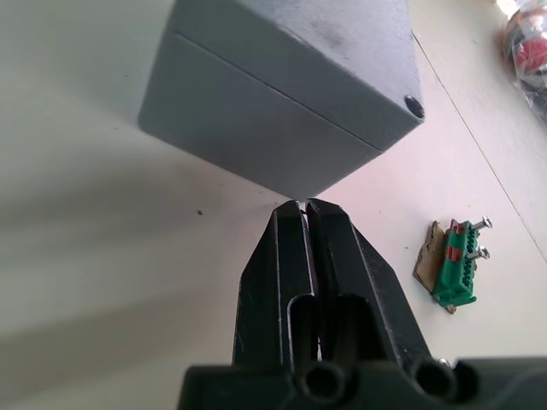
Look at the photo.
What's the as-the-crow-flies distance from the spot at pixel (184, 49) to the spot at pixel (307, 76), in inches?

approx 1.2 inches

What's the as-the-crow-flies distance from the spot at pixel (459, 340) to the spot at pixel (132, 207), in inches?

approx 6.0 inches

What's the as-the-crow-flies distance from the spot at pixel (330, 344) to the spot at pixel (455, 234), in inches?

approx 5.2 inches

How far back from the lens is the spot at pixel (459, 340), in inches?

Roughly 6.1 inches.

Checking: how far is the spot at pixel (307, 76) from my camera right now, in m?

0.081 metres from the camera.

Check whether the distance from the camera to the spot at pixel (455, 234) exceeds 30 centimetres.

No.

